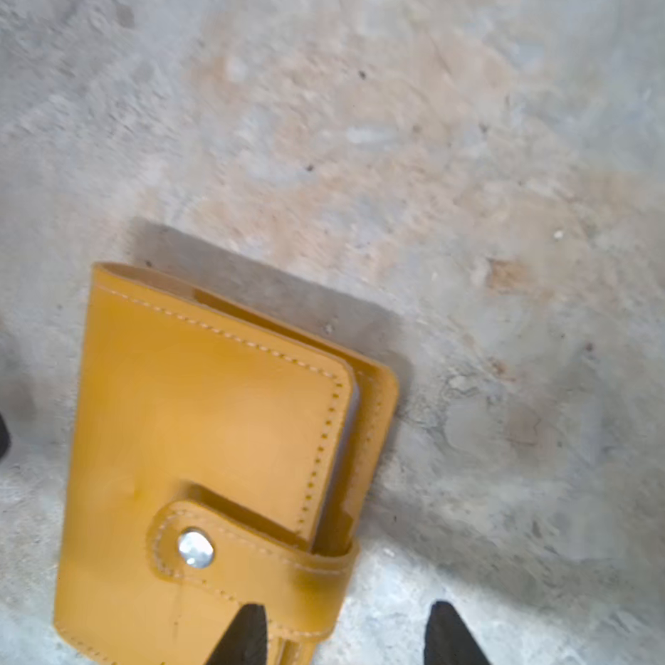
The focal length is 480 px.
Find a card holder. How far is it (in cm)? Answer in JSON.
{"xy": [231, 415], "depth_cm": 11.1}
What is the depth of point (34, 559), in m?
0.170
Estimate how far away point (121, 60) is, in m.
0.130
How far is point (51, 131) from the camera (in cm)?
14.1
